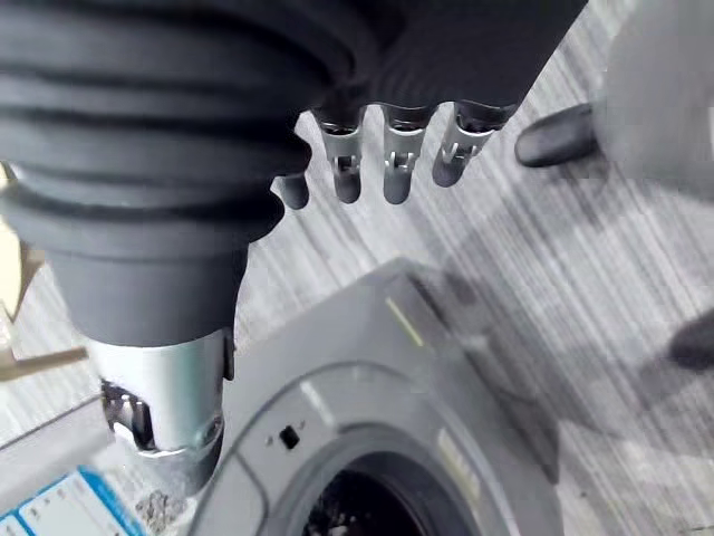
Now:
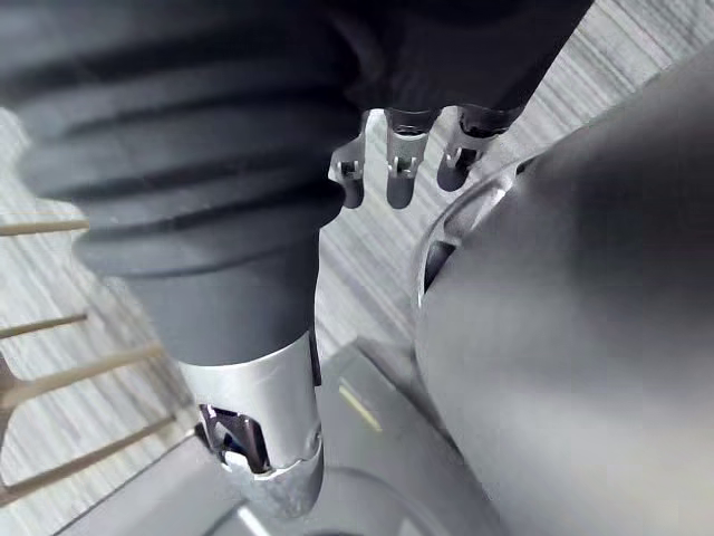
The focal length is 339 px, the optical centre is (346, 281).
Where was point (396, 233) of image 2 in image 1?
hidden
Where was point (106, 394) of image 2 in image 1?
hidden
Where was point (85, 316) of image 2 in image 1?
hidden
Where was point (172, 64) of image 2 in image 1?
on the gripper
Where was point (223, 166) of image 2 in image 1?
on the gripper
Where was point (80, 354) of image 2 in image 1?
hidden
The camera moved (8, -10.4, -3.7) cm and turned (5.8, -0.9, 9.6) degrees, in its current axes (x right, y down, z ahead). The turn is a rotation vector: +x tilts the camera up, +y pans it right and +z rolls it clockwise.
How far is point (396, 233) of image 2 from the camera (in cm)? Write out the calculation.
Same point in image 1: hidden, so can't triangulate
Depth ~ 59.0 cm
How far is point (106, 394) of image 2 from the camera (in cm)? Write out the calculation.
Same point in image 1: hidden, so can't triangulate
Depth ~ 103.8 cm
